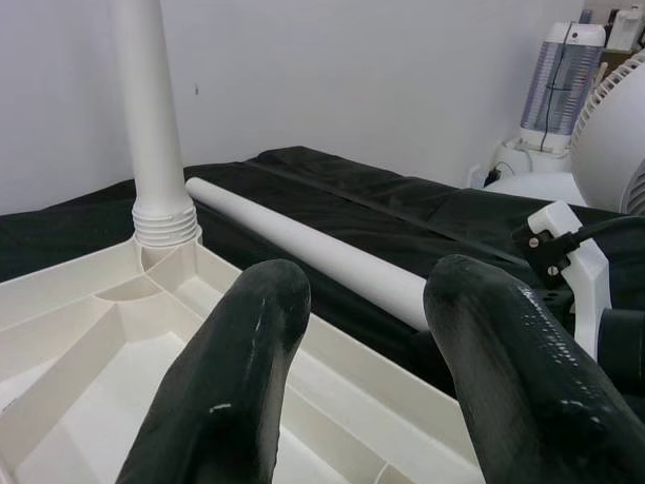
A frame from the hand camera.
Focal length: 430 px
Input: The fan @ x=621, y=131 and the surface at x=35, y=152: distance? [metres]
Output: ~0.729 metres
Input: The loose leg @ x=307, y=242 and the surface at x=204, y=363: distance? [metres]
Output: ~0.350 metres
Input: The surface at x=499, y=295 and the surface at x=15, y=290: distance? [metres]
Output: ~0.353 metres
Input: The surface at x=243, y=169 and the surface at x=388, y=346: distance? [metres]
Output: ~0.436 metres
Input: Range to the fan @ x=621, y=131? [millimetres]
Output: ~556 millimetres
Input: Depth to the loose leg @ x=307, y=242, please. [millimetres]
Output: ~412 millimetres
